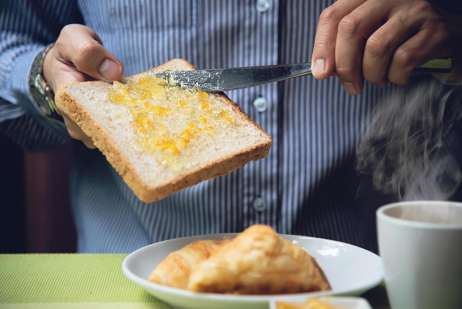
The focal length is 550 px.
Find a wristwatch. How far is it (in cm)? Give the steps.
Location: (44, 89)
Endpoints: (37, 55), (51, 120)
Size in pixels = sqrt((51 - 37)^2 + (120 - 55)^2) = 66 px
True size ≈ 5.3 cm
Depth = focal length * true size / size in pixels = 550 * 5.3 / 66 = 44.2 cm
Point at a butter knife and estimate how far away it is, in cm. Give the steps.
Location: (258, 74)
Endpoints: (152, 74), (450, 65)
Size in pixels = sqrt((450 - 152)^2 + (74 - 65)^2) = 298 px
True size ≈ 20.5 cm
Depth = focal length * true size / size in pixels = 550 * 20.5 / 298 = 37.8 cm
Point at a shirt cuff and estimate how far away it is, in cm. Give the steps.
Location: (25, 94)
Endpoints: (17, 58), (63, 137)
Size in pixels = sqrt((63 - 17)^2 + (137 - 58)^2) = 91 px
True size ≈ 7.6 cm
Depth = focal length * true size / size in pixels = 550 * 7.6 / 91 = 45.9 cm
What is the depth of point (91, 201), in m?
0.526
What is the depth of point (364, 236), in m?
0.493
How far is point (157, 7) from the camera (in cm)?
45.9
